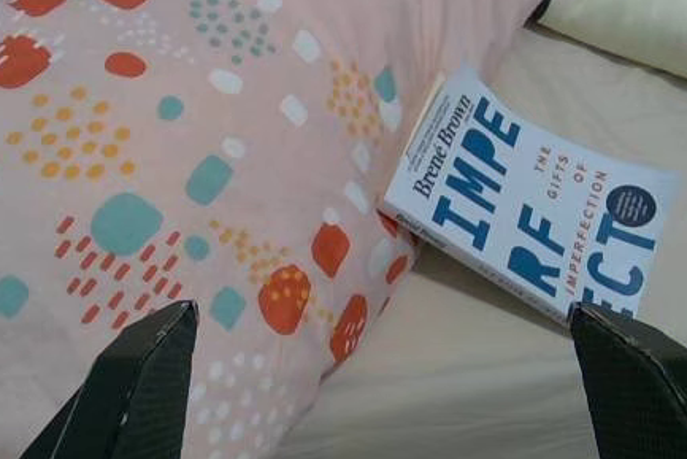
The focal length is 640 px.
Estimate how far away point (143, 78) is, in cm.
34.2
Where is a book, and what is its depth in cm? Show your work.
Pixel: (530, 204)
Edge pixels: (408, 143), (650, 266)
Apparent size = √((650 − 408)² + (266 − 143)²) = 271 px
True size ≈ 19.8 cm
Distance from the camera = focal length × true size ÷ apparent size = 640 × 19.8 ÷ 271 = 46.8 cm
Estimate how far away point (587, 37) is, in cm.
63.7
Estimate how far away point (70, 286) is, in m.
0.287
